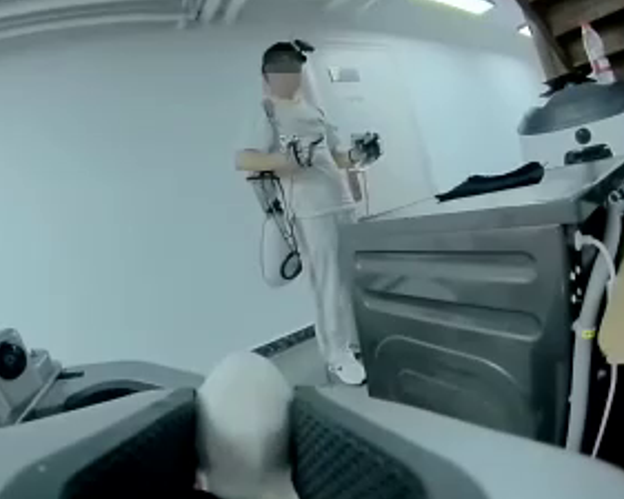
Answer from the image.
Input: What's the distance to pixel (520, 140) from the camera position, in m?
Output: About 1.142 m from the camera.
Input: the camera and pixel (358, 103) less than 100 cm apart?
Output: No
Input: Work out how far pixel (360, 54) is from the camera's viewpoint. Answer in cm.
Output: Looks like 251.4 cm.
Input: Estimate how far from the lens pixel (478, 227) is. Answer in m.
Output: It's roughly 0.515 m from the lens.
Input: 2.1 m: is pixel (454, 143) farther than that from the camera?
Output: Yes
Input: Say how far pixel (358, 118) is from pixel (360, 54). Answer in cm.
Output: Best guess: 59.0 cm.
